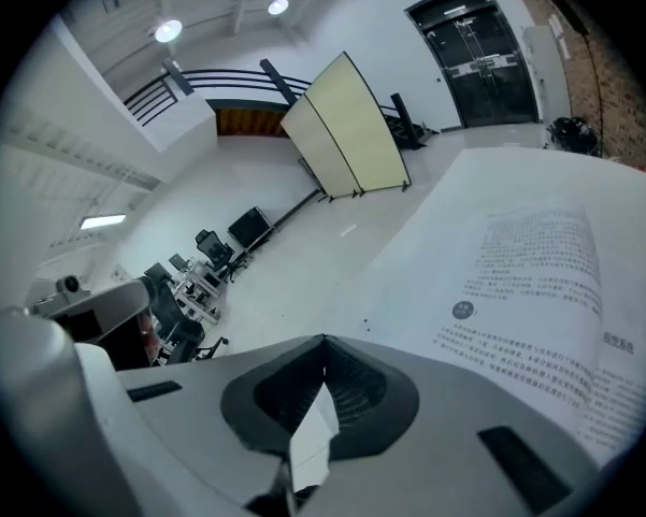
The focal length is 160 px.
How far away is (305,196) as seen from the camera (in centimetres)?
438.1

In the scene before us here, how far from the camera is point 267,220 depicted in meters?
3.620

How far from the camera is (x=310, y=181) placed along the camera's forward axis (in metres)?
4.329

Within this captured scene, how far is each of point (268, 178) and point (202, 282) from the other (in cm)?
287.0

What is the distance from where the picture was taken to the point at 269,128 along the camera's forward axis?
3.204 meters

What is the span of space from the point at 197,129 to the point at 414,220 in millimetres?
3432

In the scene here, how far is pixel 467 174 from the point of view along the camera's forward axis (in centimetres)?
23.9

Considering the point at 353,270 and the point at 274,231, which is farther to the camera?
the point at 274,231

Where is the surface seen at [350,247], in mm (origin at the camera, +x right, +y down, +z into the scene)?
(294, -114, 1685)

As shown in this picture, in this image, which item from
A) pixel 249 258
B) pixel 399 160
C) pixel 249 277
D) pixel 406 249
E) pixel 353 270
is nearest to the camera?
pixel 406 249

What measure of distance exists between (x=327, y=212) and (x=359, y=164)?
100.4 cm

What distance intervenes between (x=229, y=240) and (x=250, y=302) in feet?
7.710

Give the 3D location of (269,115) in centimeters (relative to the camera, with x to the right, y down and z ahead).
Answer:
(-115.5, -304.1, 270.5)

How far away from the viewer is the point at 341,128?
1.891m

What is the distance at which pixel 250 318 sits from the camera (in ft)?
5.743

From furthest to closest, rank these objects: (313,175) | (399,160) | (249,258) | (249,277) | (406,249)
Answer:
(313,175) → (249,258) → (249,277) → (399,160) → (406,249)

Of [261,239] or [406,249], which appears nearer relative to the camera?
[406,249]

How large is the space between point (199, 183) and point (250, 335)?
3.599m

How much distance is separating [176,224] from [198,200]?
740 mm

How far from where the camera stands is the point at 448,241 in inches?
6.92

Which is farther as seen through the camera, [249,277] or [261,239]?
[261,239]

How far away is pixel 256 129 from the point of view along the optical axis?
314.6cm

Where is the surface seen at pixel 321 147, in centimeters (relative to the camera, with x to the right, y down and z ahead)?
(-2.3, -184.3, 239.6)
